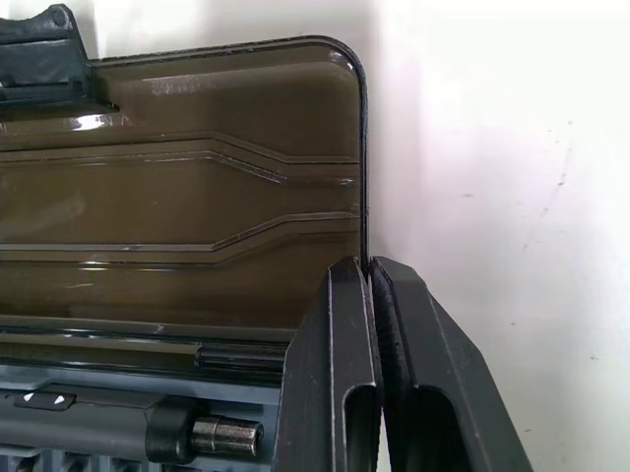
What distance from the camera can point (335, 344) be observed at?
64 mm

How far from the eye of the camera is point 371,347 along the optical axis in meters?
0.064

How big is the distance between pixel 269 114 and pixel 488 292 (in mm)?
75

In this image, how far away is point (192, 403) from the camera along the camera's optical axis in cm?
10.0

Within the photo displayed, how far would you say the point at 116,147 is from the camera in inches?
4.49

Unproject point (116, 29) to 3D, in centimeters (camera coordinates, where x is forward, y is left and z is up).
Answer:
(11.8, 5.9, 6.3)

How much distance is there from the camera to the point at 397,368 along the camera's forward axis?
0.063m

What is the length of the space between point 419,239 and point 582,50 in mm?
63

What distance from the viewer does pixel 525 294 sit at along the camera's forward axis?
10.2 centimetres

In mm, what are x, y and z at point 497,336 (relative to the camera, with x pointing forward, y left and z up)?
(103, -50, -27)

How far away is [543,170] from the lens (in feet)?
0.330

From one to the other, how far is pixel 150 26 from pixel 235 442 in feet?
0.398

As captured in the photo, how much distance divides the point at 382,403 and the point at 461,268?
5.5 centimetres

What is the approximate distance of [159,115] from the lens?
0.364 ft

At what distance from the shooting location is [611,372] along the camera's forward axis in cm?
9.8

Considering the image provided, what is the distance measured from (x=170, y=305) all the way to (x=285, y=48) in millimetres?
79

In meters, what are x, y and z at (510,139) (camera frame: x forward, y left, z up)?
(0.102, -0.053, 0.026)
